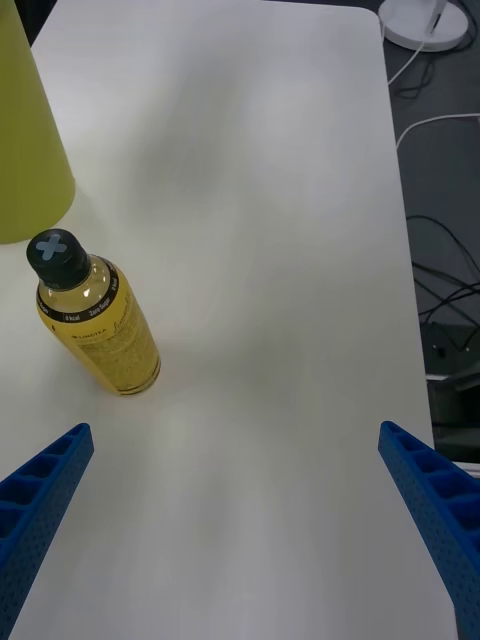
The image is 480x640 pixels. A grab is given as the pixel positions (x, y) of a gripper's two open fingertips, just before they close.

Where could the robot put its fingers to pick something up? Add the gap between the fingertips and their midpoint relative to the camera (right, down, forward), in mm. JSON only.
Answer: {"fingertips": [[38, 325], [120, 251]], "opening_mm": 70, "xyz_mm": [-99, -22, 248]}

